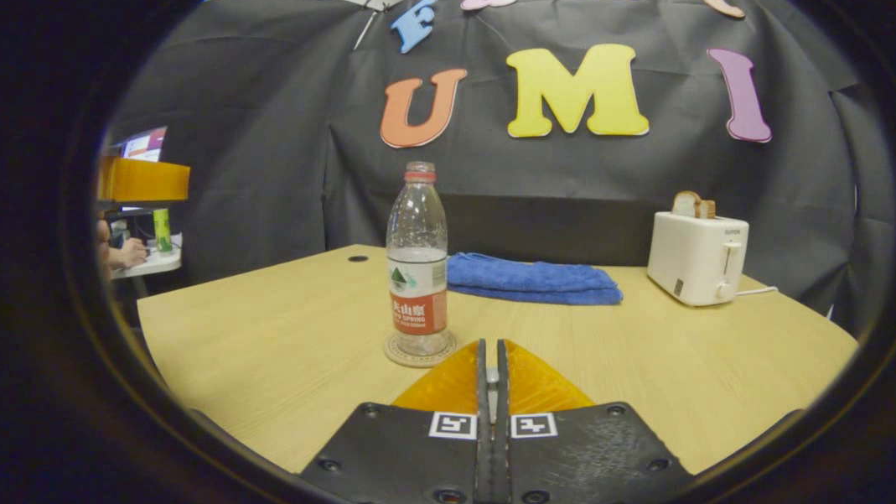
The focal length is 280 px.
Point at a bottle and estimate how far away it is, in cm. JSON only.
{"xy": [415, 221], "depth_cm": 24.2}
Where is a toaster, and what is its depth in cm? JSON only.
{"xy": [698, 244], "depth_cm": 36.7}
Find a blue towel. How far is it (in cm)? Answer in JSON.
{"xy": [482, 276], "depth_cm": 55.7}
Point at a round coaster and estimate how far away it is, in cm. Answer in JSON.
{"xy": [408, 360], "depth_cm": 26.5}
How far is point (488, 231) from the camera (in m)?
0.80
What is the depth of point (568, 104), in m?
0.62
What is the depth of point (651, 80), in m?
0.51
